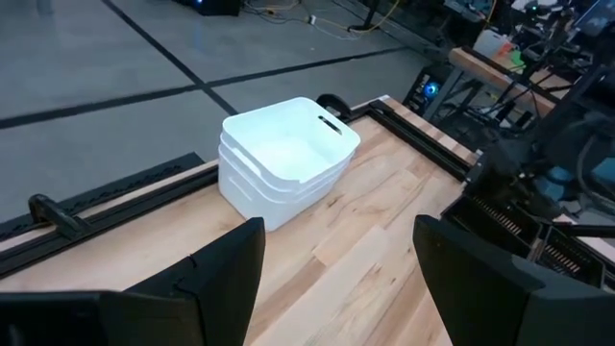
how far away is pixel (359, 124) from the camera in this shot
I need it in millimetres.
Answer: 808 mm
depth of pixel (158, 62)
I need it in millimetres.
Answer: 2309 mm
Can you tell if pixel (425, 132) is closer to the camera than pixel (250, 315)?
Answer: no
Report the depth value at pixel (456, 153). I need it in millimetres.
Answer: 861 mm
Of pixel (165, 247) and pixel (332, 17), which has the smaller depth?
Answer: pixel (165, 247)
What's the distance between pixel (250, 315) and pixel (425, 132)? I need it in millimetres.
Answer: 889 mm
